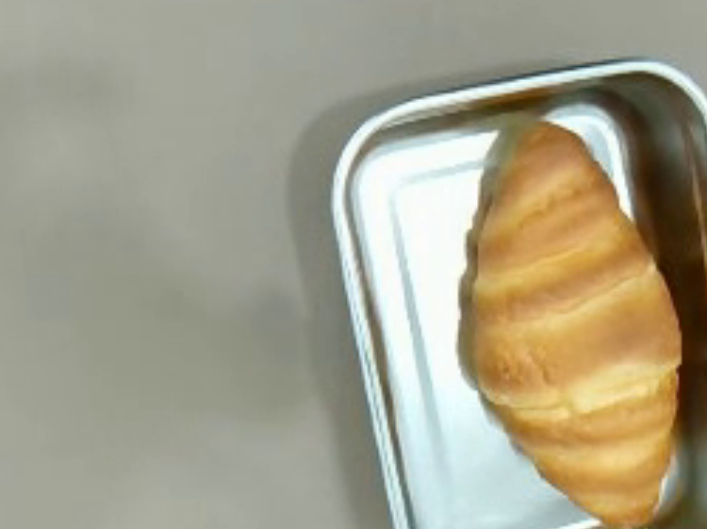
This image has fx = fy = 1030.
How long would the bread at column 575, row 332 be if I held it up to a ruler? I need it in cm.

11.4

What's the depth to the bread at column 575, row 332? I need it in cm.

32.0

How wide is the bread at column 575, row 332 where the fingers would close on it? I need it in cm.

7.0

